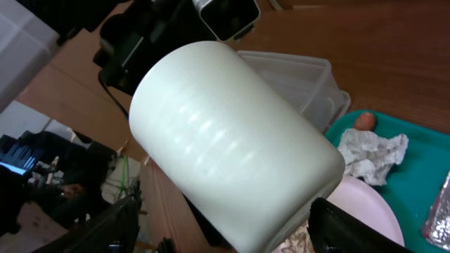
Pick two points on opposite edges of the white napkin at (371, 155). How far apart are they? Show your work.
Real size ≈ 7.2 cm
Endpoints: (369, 183), (374, 133)
Size in pixels = √((374 − 369)² + (183 − 133)²) = 50 px
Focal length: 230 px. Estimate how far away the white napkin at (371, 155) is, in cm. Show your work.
Depth = focal length × real size ÷ size in pixels = 230 × 7.2 ÷ 50 = 33.1 cm
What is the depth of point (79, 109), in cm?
73.7
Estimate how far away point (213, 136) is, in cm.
8.5
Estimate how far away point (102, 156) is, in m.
2.764
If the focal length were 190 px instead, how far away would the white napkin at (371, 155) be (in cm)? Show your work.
Depth = focal length × real size ÷ size in pixels = 190 × 7.2 ÷ 50 = 27.4 cm
